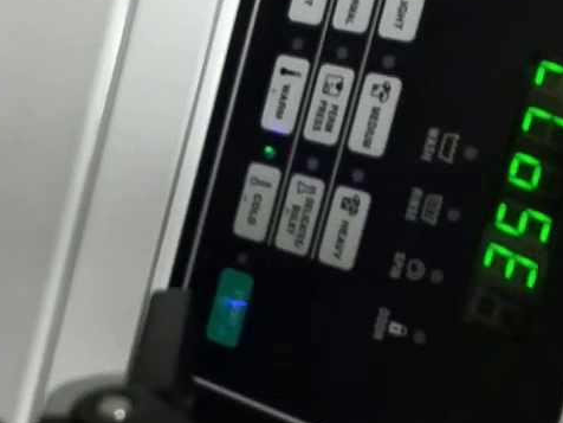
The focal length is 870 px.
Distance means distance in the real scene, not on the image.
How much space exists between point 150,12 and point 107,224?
74 mm

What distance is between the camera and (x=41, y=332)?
12.31 inches

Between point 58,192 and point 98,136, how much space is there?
2.6 centimetres

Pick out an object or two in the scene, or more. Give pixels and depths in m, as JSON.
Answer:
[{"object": "display", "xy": [538, 173], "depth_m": 0.235}, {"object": "green button", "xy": [228, 307], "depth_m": 0.273}]

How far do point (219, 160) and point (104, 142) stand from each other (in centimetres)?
4.9

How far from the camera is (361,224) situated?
25.5 centimetres

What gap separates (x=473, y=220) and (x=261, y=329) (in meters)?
0.073

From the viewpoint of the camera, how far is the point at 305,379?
259mm

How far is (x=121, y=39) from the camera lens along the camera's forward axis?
30.4 cm

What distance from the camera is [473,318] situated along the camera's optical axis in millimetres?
240

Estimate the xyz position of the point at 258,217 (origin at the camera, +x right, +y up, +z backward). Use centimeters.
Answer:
(-0.7, -0.2, -27.0)

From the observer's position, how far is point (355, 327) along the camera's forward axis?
25.4 cm

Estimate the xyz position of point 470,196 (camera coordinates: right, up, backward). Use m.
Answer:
(0.052, 0.004, -0.242)

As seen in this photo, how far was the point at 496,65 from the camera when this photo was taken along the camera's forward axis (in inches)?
9.50

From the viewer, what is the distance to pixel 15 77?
331 millimetres

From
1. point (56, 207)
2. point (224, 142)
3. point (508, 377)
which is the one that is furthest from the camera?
point (56, 207)

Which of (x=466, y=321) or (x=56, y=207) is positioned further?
(x=56, y=207)

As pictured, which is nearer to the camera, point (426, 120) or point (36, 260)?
point (426, 120)
